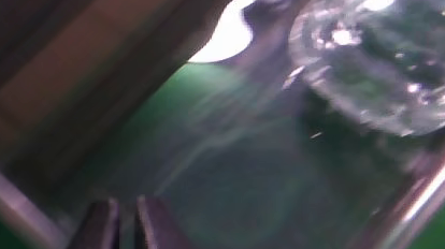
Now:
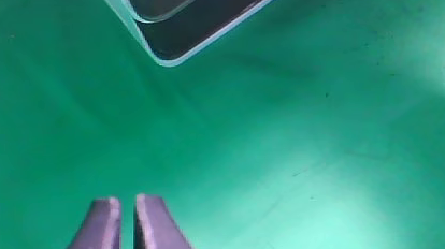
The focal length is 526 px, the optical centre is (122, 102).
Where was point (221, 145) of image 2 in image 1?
out of view
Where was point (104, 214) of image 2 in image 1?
on the gripper
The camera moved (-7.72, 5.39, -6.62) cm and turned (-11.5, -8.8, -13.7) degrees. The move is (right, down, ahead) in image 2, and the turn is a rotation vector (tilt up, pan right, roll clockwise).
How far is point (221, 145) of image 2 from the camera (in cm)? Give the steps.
In image 1: out of view, so can't triangulate
Estimated depth ≈ 44.5 cm
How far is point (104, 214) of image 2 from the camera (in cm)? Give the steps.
In image 1: it moves with the camera, so can't triangulate
Estimated depth ≈ 10.6 cm
